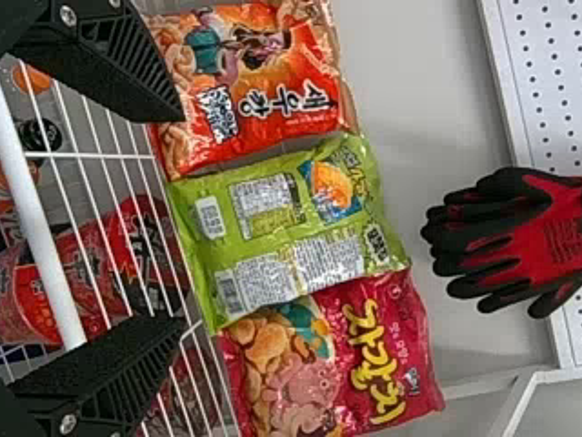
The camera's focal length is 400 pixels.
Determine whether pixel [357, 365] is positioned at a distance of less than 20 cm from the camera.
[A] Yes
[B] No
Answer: [B] No
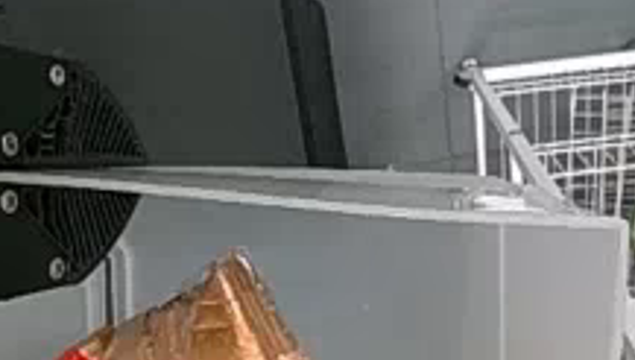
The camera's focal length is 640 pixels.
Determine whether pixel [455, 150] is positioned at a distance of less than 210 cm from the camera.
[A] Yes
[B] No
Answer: [A] Yes
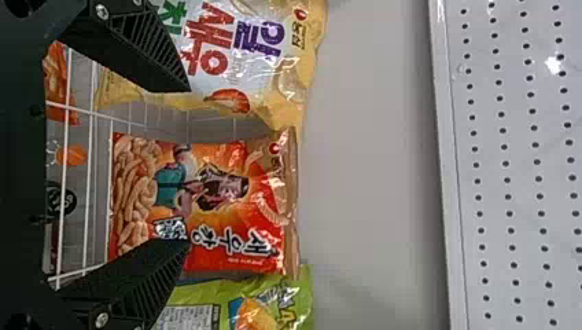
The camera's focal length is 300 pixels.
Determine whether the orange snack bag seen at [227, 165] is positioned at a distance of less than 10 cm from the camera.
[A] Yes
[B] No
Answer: [B] No
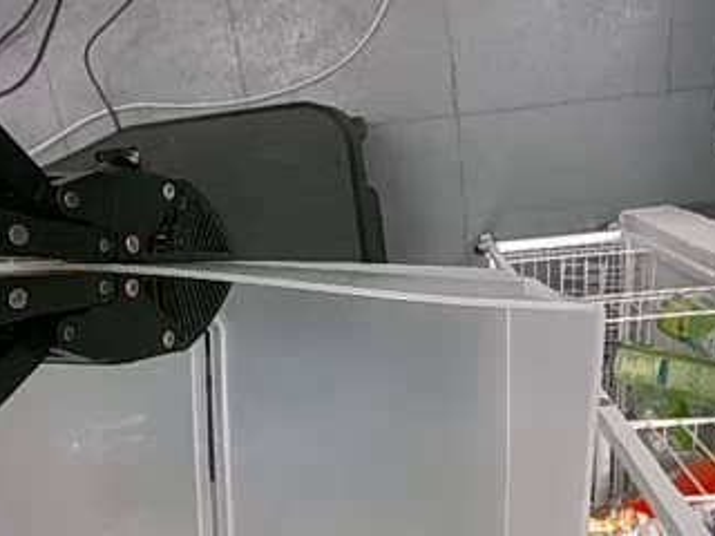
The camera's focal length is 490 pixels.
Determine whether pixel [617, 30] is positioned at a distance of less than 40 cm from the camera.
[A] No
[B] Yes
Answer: [A] No
